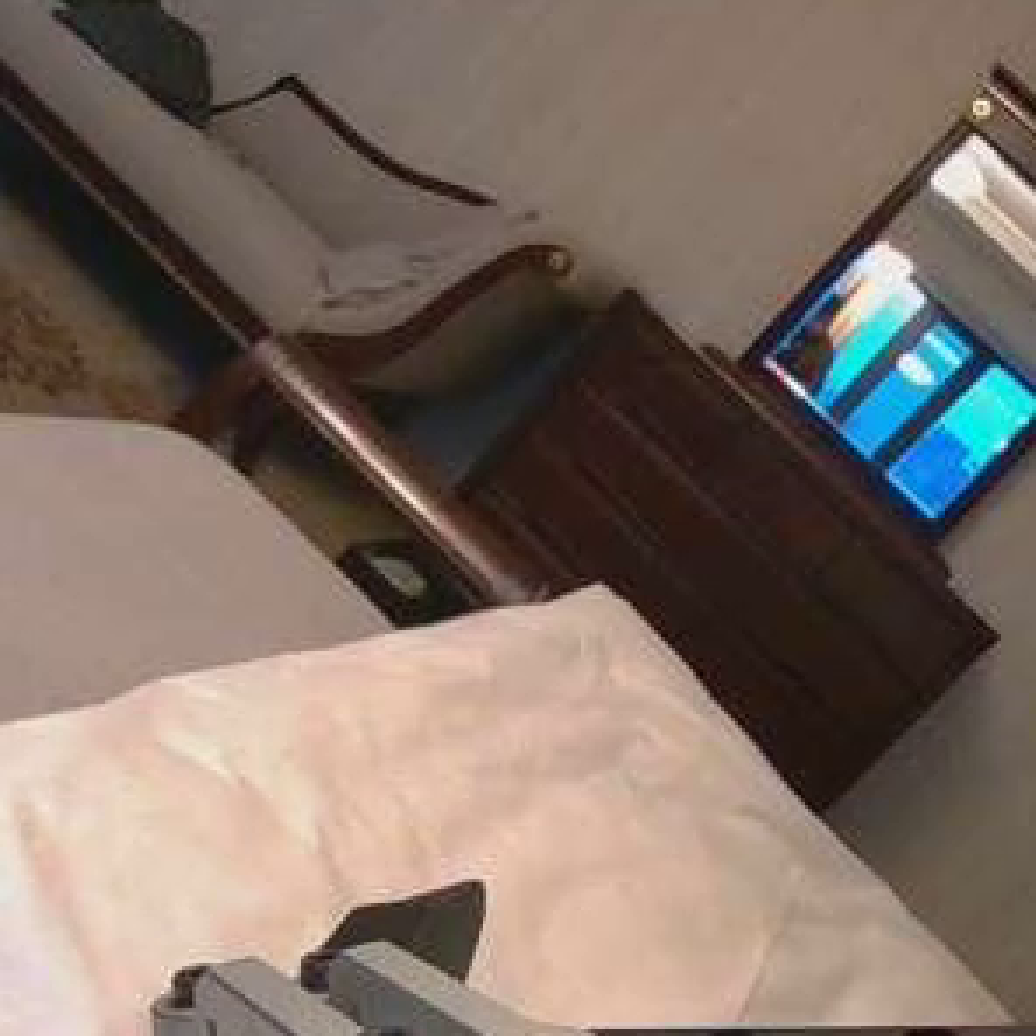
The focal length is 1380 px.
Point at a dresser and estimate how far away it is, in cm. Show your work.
Position in the image: (663, 484)
Opposite edges: (551, 392), (920, 715)
Apparent size = √((920 - 551)² + (715 - 392)²) = 490 px
Real size ≈ 111.0 cm
Distance = focal length × real size / apparent size = 1380 × 111.0 / 490 = 312.6 cm
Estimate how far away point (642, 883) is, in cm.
107.5
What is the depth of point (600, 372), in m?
3.13
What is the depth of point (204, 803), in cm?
72.5
